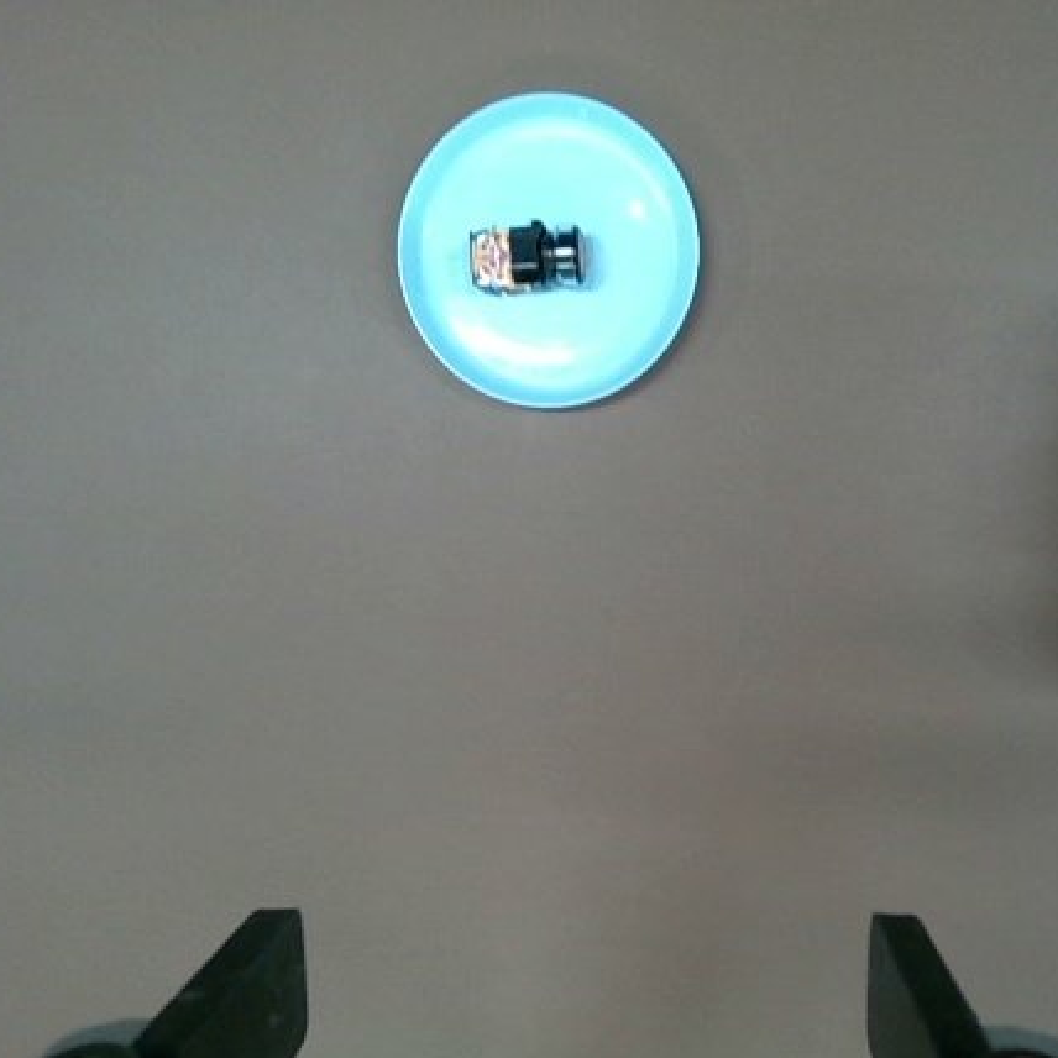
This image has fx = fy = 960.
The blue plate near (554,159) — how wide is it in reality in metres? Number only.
0.184
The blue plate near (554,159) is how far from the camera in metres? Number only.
0.586
